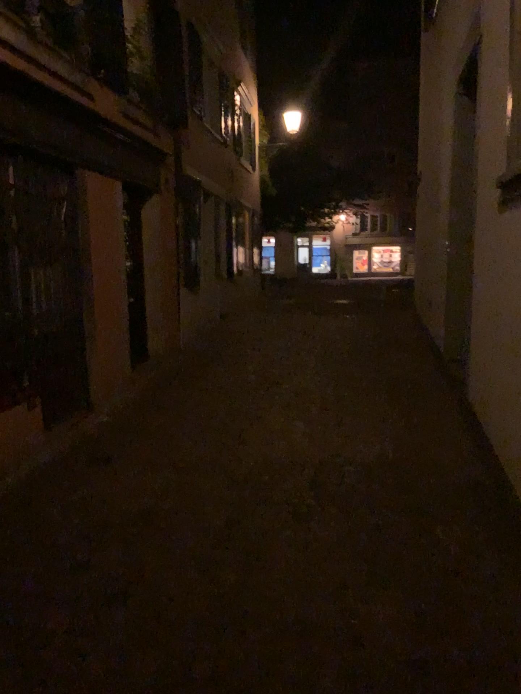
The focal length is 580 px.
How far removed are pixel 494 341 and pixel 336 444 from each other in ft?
4.43

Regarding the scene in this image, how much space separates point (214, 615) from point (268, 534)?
2.33 ft

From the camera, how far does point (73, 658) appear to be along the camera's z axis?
7.43ft

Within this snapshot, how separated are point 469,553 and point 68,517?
218 cm

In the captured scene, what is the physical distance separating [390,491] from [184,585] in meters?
1.46

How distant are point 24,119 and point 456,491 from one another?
374 centimetres

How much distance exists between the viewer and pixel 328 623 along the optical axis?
2.40 metres

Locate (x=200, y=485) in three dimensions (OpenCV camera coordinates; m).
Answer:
(-0.38, 0.95, 3.78)

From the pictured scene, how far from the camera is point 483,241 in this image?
413 centimetres

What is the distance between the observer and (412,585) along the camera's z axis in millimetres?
2615

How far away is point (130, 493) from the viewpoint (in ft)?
12.0

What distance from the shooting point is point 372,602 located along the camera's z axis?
252cm

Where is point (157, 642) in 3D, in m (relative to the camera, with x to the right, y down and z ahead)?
(-0.41, 1.22, 2.35)

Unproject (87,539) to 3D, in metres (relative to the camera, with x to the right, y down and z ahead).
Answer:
(-0.92, 1.07, 3.12)

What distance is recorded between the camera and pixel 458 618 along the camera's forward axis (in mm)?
2383

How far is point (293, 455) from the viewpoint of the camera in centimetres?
422

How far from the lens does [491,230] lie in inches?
155
